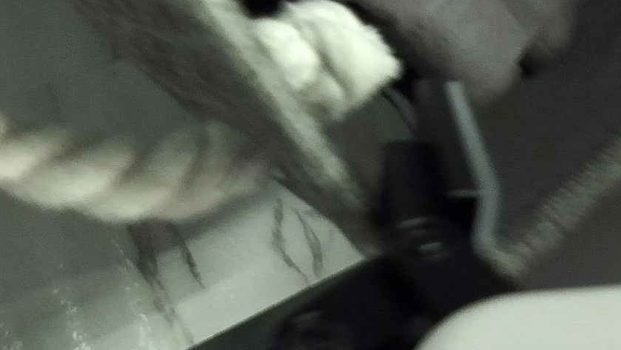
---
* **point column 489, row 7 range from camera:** 0.200 meters
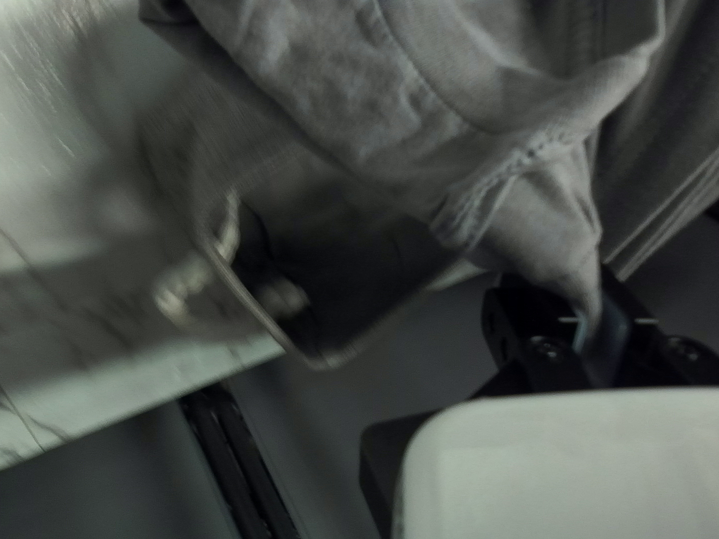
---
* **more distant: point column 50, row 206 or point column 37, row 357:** point column 37, row 357
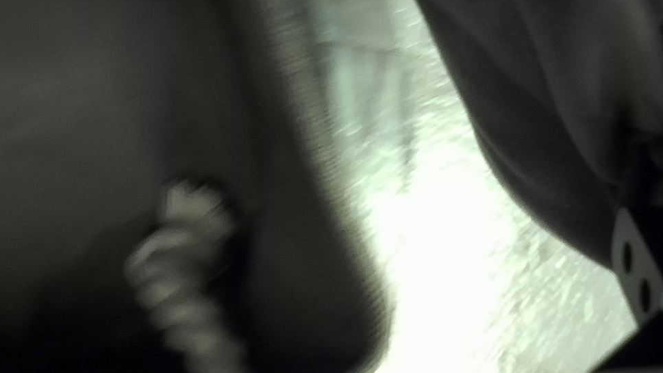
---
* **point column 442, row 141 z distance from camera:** 0.349 meters
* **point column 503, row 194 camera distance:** 0.363 meters
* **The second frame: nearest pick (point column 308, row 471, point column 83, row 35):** point column 83, row 35
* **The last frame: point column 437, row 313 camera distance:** 0.365 meters
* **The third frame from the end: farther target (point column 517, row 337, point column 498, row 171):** point column 498, row 171
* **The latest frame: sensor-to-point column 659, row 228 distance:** 0.128 meters
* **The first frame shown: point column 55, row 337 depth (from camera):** 0.294 meters
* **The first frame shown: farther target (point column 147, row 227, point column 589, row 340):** point column 147, row 227
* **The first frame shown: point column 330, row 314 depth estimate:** 0.105 meters
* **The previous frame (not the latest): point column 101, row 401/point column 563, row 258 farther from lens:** point column 101, row 401
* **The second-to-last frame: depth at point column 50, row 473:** 0.466 meters
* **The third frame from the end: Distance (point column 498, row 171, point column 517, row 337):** 0.123 meters
